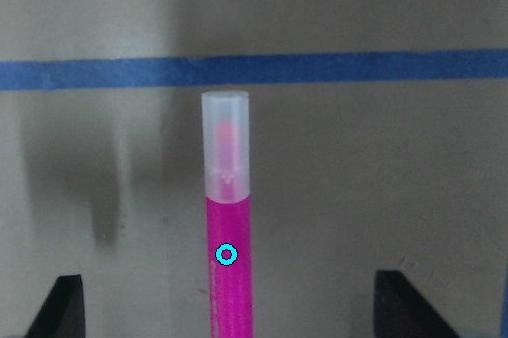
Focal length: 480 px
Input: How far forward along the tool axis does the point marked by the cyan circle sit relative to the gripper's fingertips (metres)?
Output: 0.007 m
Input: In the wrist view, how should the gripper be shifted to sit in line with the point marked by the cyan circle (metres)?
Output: right by 0.001 m; up by 0.007 m
